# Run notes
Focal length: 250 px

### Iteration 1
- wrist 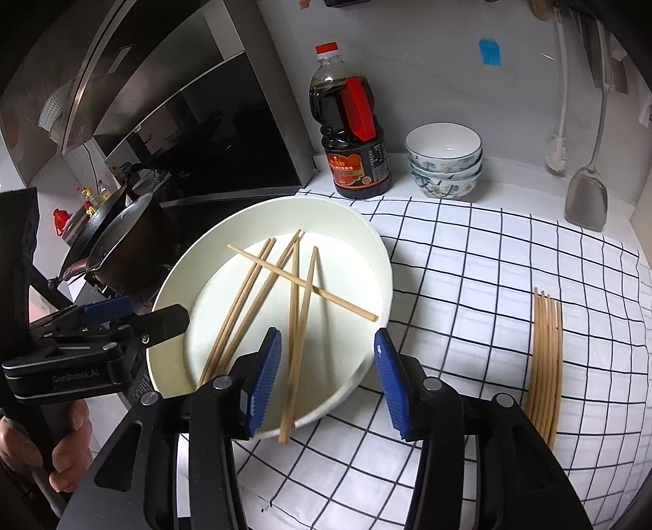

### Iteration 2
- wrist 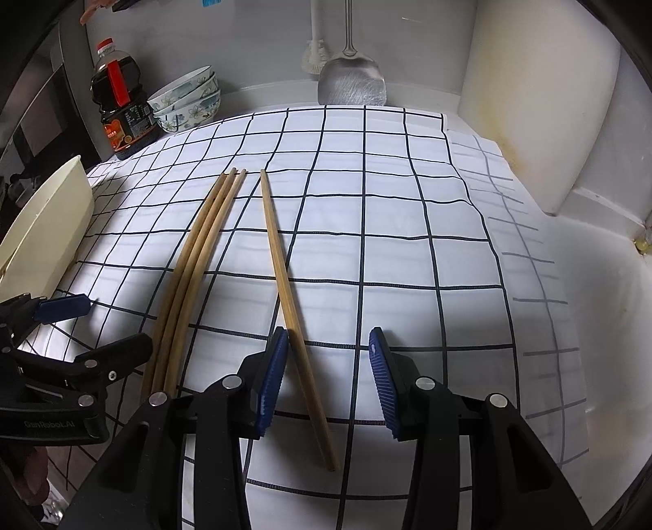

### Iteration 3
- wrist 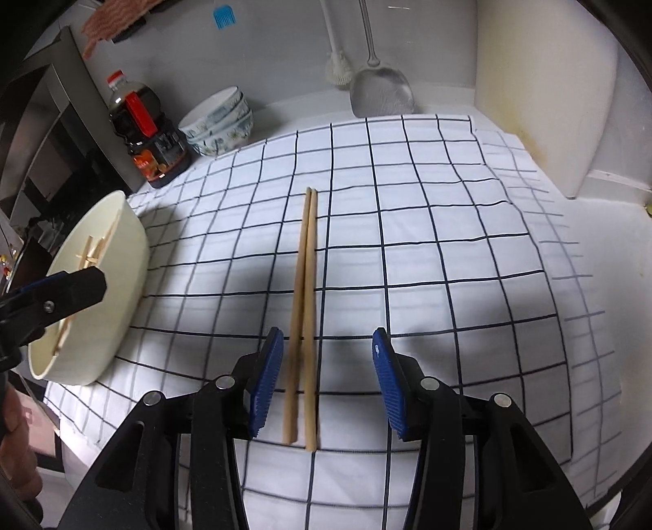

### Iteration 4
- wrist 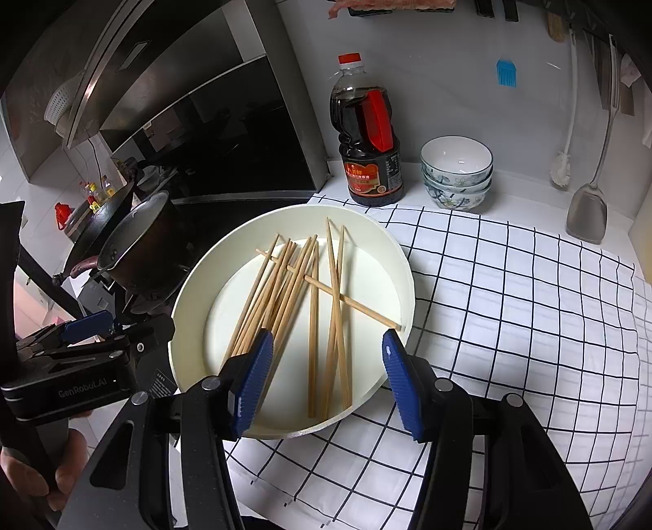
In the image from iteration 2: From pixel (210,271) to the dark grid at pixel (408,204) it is 15.1 cm.
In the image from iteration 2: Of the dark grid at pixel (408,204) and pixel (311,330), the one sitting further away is the dark grid at pixel (408,204).
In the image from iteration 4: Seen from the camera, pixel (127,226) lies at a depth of 39.6 cm.
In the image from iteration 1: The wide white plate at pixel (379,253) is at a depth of 22.4 cm.
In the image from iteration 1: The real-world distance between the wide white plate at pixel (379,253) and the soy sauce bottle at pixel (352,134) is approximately 21.1 cm.
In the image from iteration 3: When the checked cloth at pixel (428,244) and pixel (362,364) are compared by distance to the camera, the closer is pixel (362,364).
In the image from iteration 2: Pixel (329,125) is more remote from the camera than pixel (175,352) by 12.8 cm.
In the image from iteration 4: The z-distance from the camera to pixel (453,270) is 30.4 cm.
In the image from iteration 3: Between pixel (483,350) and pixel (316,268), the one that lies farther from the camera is pixel (316,268).
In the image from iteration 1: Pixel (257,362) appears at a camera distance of 9.5 cm.
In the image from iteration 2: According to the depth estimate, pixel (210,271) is 15.5 cm from the camera.
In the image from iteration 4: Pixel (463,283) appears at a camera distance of 29.0 cm.
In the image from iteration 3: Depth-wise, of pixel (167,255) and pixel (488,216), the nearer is pixel (488,216).
